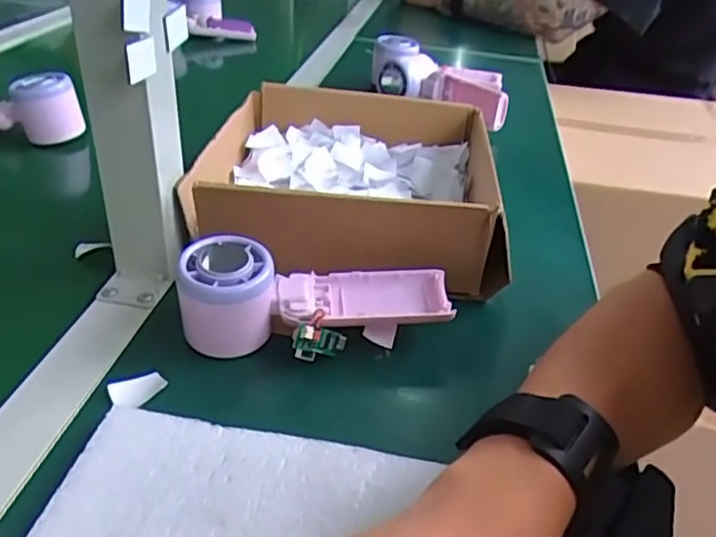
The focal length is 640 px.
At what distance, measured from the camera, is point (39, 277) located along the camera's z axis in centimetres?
71.6

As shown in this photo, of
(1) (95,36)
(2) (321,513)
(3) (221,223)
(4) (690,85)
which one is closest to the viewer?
(2) (321,513)

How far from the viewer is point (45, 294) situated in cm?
72.4

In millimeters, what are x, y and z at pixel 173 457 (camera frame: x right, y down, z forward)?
(-90, 92, 313)

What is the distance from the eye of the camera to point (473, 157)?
571 mm

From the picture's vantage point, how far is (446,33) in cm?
123.9

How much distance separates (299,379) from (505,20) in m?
0.95

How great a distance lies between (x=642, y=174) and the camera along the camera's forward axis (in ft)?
3.19

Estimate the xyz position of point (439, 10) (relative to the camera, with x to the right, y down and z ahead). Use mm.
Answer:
(152, -479, 1193)

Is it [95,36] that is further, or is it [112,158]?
[112,158]

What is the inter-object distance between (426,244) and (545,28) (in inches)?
30.49

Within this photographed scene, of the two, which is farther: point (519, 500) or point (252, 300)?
point (252, 300)

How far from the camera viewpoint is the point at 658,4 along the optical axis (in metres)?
1.19

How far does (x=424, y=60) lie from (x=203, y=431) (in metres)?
0.57

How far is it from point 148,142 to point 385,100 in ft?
0.81

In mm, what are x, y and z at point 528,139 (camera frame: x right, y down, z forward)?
(198, -149, 742)

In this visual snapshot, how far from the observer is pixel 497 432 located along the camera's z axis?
27.2 centimetres

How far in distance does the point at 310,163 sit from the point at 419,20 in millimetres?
804

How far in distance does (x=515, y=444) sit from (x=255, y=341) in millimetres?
181

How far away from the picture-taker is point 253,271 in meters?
0.38

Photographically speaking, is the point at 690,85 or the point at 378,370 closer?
the point at 378,370

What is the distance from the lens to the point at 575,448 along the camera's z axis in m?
0.26

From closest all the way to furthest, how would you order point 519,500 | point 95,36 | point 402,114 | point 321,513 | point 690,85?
1. point 519,500
2. point 321,513
3. point 95,36
4. point 402,114
5. point 690,85
